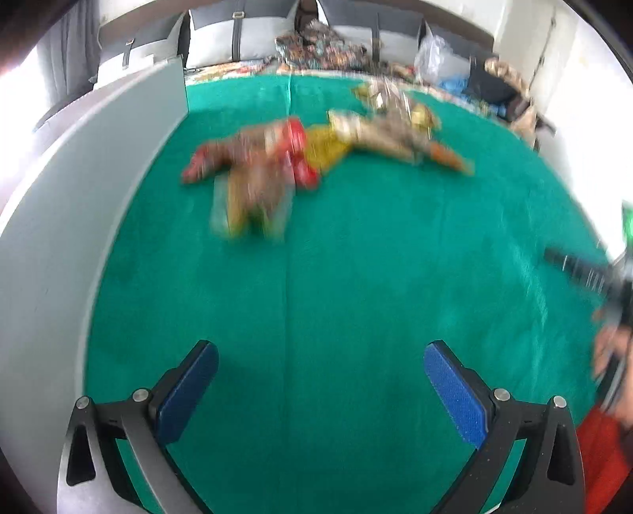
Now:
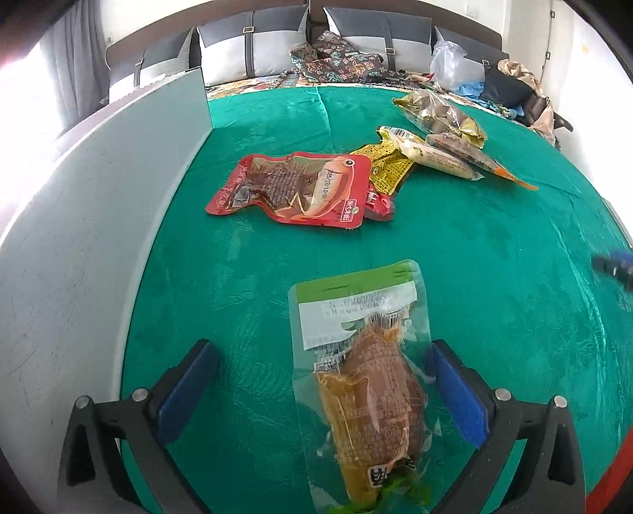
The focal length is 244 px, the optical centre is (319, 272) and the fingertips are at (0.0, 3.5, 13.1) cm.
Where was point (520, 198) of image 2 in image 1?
[463, 183]
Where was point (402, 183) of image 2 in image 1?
[338, 161]
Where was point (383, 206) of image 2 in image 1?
[312, 179]
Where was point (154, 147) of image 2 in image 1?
[134, 130]
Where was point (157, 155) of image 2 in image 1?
[136, 137]
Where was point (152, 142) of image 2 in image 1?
[133, 126]
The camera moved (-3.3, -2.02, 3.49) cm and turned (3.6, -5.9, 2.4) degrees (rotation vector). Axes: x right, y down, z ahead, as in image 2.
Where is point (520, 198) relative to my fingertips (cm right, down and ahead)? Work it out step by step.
Match in image 1: (463, 183)
Lens distortion: too large to triangulate
Depth ≈ 19.8 cm
Right of the camera ≈ 22.8 cm
Down from the camera ≈ -8.5 cm
Offset = (right, down, depth) - fingertips = (22.8, -8.5, 19.8) - (0.0, 3.5, 13.1) = (22.8, -12.0, 6.7) cm
Between the fingers? no
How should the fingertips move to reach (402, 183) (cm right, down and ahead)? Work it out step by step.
Match in image 1: (338, 161)
Lens distortion: too large to triangulate
Depth ≈ 19.2 cm
Right of the camera ≈ 7.1 cm
Down from the camera ≈ -7.7 cm
Offset = (right, down, depth) - fingertips = (7.1, -7.7, 19.2) - (0.0, 3.5, 13.1) = (7.1, -11.2, 6.1) cm
Between the fingers? no
